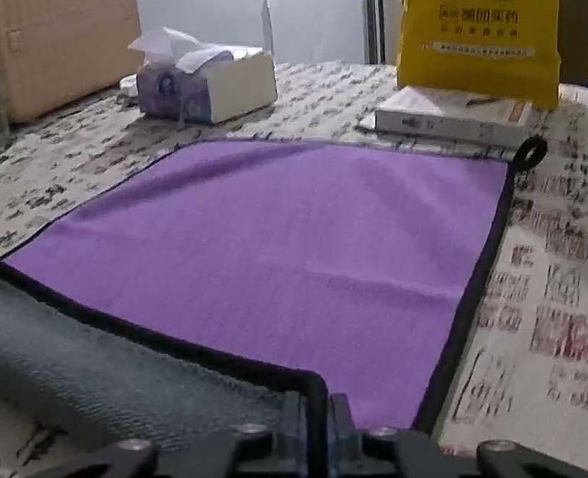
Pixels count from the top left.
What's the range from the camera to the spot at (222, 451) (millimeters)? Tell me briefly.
The range from the camera to the spot at (222, 451) is 86 mm.
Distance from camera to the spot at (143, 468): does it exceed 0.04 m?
Yep.
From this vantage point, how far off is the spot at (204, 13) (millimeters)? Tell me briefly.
From the lens, the spot at (204, 13) is about 3077 mm away.
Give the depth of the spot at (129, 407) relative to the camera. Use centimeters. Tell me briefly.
Looking through the camera, the spot at (129, 407) is about 16.2 cm away.
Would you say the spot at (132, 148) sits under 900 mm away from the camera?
Yep.
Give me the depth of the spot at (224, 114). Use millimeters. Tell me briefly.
The spot at (224, 114) has a depth from the camera of 547 mm.
